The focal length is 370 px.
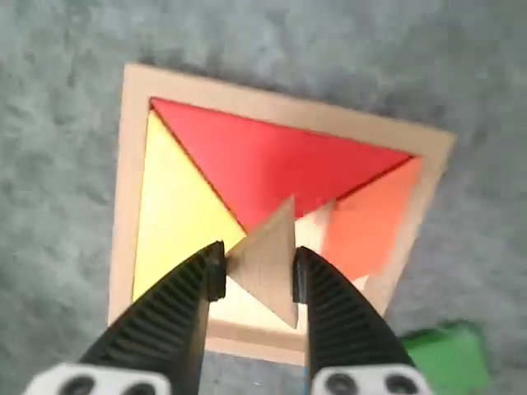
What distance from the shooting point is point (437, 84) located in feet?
0.453

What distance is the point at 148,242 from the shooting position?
0.159 meters

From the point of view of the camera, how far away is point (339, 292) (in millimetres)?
102

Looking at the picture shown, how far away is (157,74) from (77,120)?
42mm

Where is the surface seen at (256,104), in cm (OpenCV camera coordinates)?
(-0.1, -3.2, 13.5)

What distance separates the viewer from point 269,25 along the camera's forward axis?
134 mm

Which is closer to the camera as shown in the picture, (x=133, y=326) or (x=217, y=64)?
(x=133, y=326)

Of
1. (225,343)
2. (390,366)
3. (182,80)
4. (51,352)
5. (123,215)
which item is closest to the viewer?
(390,366)

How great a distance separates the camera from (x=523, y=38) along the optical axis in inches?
5.15

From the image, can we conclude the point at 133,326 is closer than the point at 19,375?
Yes

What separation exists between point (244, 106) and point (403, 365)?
9.5cm

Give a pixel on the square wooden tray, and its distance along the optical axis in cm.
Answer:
(124, 206), 15.2 cm

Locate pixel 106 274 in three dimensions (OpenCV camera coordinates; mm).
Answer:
(-72, 39, 177)

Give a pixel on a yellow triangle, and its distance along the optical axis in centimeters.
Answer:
(178,213), 15.2 centimeters

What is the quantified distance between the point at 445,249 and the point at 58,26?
17.9cm

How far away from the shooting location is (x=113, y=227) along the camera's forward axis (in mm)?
167

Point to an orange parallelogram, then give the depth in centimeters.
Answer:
(366, 221), 14.9 centimeters

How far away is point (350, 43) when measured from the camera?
0.442 feet

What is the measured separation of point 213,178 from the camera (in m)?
0.146

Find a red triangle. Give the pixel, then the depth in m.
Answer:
[280, 159], 0.142 m

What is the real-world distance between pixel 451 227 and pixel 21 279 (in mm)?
199

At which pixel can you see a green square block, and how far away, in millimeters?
(445,353), 174 millimeters

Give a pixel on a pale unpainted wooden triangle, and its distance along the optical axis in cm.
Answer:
(273, 236), 11.4 cm
